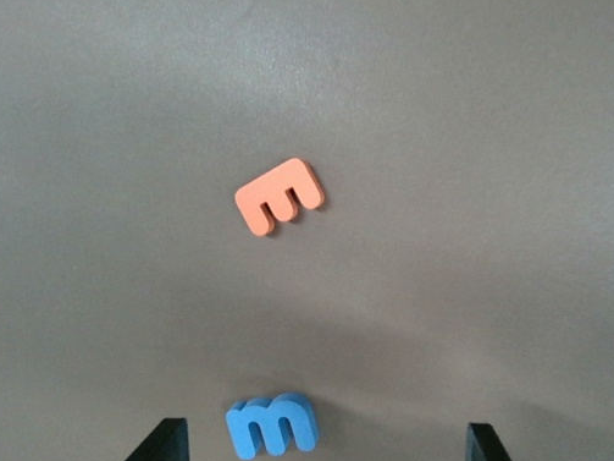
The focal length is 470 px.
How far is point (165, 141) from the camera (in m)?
0.193
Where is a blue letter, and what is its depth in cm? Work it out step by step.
Pixel: (258, 420)
Opposite edges: (230, 432), (315, 419)
Size in the image = √((315 − 230)² + (432 − 419)²) = 86 px
Real size ≈ 3.8 cm
Distance = focal length × real size / size in the image = 470 × 3.8 / 86 = 20.8 cm
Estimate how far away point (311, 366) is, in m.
0.200
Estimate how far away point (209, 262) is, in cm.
19.9
